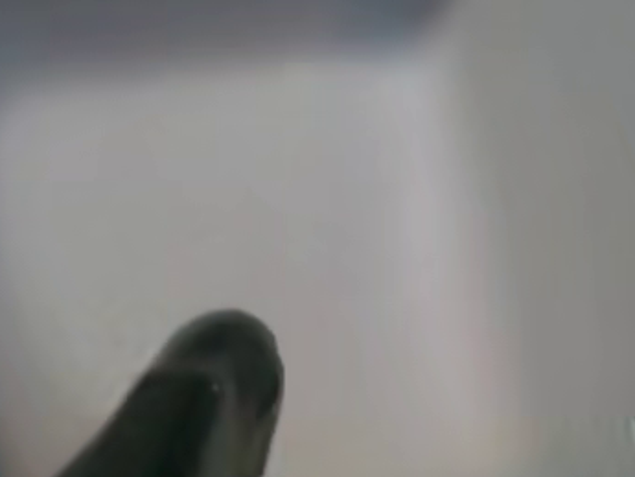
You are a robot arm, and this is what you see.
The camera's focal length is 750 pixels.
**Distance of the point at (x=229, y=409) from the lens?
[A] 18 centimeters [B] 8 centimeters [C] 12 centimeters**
[B] 8 centimeters

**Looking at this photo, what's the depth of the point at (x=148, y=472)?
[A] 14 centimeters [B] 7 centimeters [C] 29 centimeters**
[B] 7 centimeters

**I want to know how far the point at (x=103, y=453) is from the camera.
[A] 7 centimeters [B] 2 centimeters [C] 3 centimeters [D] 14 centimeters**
[A] 7 centimeters

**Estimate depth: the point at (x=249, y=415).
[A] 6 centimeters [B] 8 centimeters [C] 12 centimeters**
[B] 8 centimeters

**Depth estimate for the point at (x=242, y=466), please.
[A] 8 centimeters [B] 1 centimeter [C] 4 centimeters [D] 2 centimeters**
[A] 8 centimeters

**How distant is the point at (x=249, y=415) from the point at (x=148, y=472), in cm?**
2 centimeters

